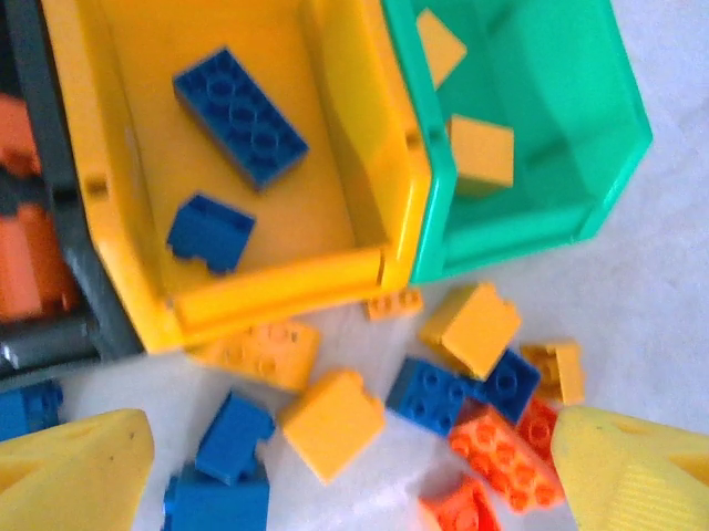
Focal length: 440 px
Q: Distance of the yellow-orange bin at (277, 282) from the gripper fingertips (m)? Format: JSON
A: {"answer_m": 0.099}
